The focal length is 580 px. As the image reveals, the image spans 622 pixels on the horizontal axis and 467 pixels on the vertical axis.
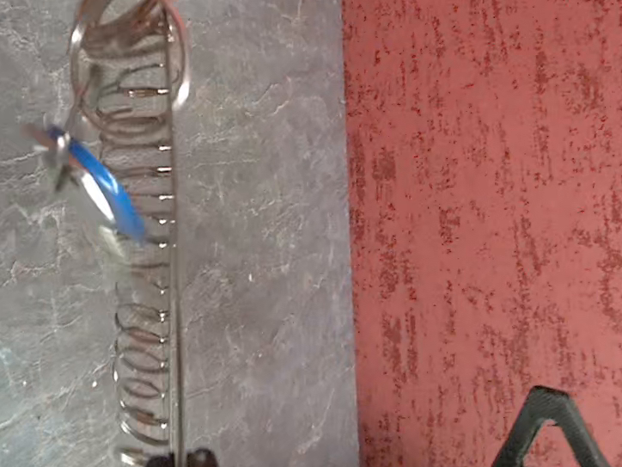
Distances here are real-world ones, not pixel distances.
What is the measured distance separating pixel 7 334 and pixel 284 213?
0.345m

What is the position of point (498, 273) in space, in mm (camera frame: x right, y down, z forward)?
(212, 38, 775)

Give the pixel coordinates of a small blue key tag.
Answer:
(100, 189)

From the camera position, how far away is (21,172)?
274 millimetres

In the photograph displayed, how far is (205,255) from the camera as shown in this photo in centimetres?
44.5

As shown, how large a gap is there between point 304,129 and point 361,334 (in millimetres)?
307

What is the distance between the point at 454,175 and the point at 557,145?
11.4cm

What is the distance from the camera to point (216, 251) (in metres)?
0.463

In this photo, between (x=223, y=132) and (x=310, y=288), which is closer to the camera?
(x=223, y=132)

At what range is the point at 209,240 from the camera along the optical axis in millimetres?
449

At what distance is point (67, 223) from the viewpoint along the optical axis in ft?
1.006

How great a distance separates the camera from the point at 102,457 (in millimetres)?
335

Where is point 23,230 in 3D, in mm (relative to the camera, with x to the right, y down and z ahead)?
(-148, 0, 277)

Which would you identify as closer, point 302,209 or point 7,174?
point 7,174

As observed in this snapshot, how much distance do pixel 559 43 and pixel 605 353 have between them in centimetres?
33.0

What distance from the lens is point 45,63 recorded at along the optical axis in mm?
289

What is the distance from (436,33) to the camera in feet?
2.612

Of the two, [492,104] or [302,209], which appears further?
[492,104]
